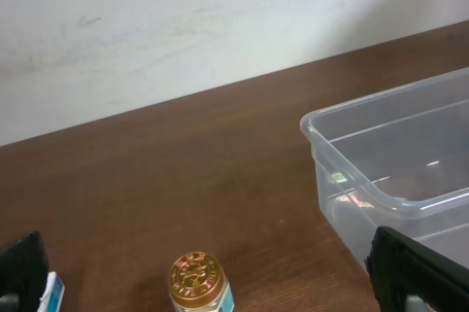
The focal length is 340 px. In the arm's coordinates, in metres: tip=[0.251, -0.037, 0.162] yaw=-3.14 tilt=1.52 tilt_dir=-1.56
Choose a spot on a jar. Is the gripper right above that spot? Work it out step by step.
Jar: at (197, 283)
Going straight down, the gripper lands: below the image
Gap right in the image: about -0.031 m
Gap up in the image: about 0.076 m
Image right, in the arm's axes = (cos(yaw), sin(yaw)) = (cos(-3.14), sin(-3.14)) = (-1.000, -0.002)
Image up, in the arm's axes = (-sin(yaw), cos(yaw)) = (0.002, -1.000)
Move = gap right * image right + gap up * image up = -0.031 * (-1.000, -0.002) + 0.076 * (0.002, -1.000) = (0.031, -0.076) m
Goal = tip + move = (0.251, -0.037) + (0.031, -0.076) = (0.282, -0.113) m
Length of the move = sqrt(0.031^2 + (-0.076)^2) = 0.082 m
Lined up (within 0.02 m)? 0.082 >= 0.02, so no
